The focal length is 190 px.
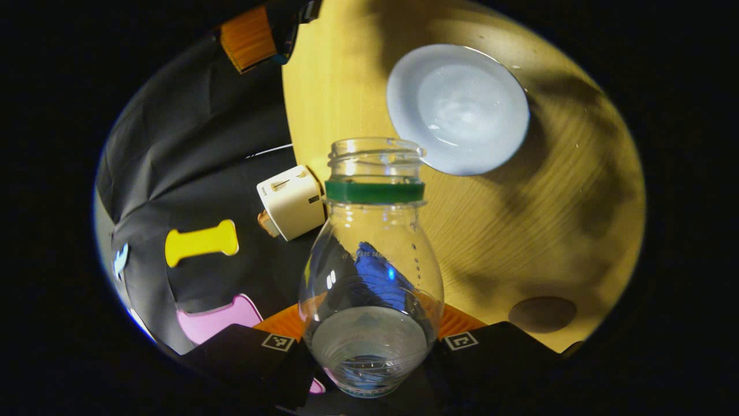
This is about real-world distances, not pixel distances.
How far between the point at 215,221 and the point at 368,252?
0.64 m

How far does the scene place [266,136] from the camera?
579 mm

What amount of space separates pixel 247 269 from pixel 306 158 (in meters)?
0.40

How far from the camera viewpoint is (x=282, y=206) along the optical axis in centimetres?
43.4

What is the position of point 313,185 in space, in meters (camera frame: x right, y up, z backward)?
(-0.146, 0.078, -0.465)

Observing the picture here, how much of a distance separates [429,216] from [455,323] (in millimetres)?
152

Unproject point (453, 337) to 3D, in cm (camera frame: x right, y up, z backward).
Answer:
(4.1, -6.9, -6.2)

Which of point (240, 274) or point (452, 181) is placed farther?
point (240, 274)

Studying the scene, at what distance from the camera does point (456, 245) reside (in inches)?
7.68

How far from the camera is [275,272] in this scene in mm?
438

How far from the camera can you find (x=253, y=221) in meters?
0.52

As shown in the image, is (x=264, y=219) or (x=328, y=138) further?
(x=264, y=219)

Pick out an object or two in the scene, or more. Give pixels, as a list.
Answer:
- brown coaster (542, 314)
- clear water bottle (369, 271)
- white teacup (458, 110)

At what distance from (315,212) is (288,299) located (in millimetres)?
288

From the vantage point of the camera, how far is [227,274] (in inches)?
15.21

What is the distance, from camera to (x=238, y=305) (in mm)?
322

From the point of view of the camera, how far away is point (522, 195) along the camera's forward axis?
106mm
